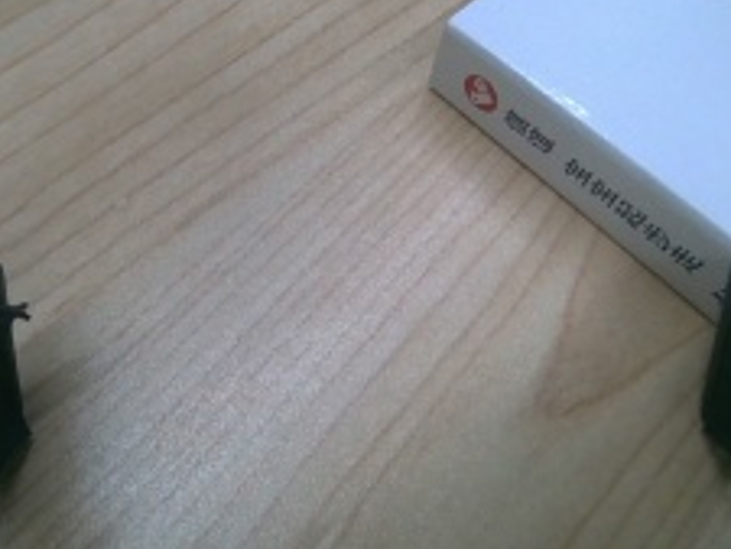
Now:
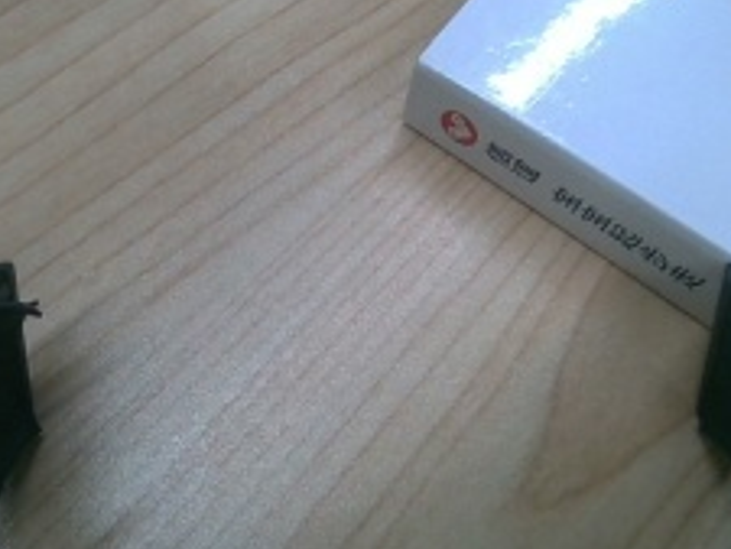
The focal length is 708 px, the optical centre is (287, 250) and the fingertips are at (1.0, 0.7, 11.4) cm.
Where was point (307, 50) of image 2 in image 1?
out of view
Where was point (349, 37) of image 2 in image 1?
out of view
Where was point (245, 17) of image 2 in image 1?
out of view
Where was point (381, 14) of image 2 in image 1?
out of view
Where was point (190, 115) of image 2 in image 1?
[217, 56]
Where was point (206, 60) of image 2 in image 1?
[231, 5]
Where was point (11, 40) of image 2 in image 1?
out of view
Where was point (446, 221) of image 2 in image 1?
[458, 181]
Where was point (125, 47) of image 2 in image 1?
out of view
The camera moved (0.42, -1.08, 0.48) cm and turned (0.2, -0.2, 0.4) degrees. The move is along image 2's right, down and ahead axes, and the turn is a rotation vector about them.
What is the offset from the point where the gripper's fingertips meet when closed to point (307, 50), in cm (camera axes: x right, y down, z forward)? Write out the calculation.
Match in image 1: out of view, so can't triangulate
Depth ≈ 12.7 cm
Right of the camera = (x − centre x) × depth / focal length = (307 − 287) × 12.7 / 708 = 0.4 cm
Down from the camera = (y − centre y) × depth / focal length = (50 − 250) × 12.7 / 708 = -3.6 cm
Offset = (right, down, depth) − fingertips = (0.4, -3.6, 12.7) − (1.0, 0.7, 11.4) = (-0.6, -4.3, 1.3) cm
Is that point where the fingertips would close? no
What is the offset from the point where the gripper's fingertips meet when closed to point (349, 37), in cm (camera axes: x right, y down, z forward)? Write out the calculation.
Match in image 1: out of view, so can't triangulate
Depth ≈ 12.8 cm
Right of the camera = (x − centre x) × depth / focal length = (349 − 287) × 12.8 / 708 = 1.1 cm
Down from the camera = (y − centre y) × depth / focal length = (37 − 250) × 12.8 / 708 = -3.9 cm
Offset = (right, down, depth) − fingertips = (1.1, -3.9, 12.8) − (1.0, 0.7, 11.4) = (0.1, -4.6, 1.4) cm
Is that point where the fingertips would close? no
